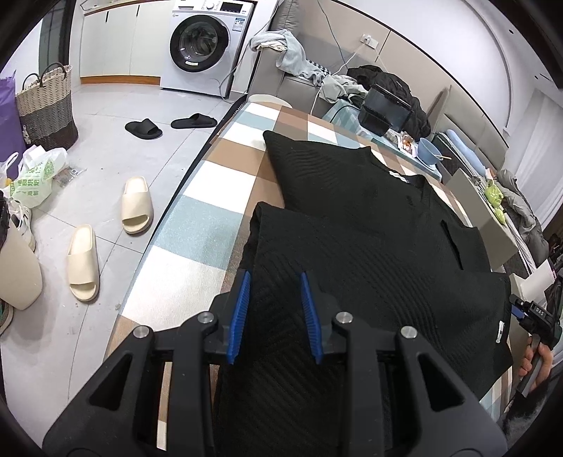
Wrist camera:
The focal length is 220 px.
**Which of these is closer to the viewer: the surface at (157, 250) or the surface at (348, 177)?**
surface at (157, 250)

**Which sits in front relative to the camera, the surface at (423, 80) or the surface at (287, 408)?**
surface at (287, 408)

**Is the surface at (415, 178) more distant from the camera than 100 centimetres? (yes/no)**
no

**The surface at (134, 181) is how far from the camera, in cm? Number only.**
79.7

